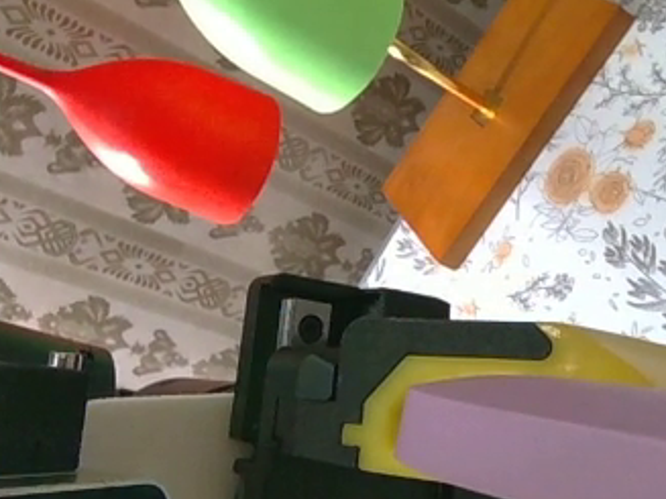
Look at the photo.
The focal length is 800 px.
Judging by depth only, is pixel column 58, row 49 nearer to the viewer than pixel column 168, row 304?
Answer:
Yes.
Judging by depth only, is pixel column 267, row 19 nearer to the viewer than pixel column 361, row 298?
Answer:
No.
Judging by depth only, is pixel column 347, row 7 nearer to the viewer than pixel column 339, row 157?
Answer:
Yes.
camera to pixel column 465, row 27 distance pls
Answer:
68.8 centimetres.
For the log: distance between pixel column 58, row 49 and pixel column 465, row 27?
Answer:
32.6 centimetres.
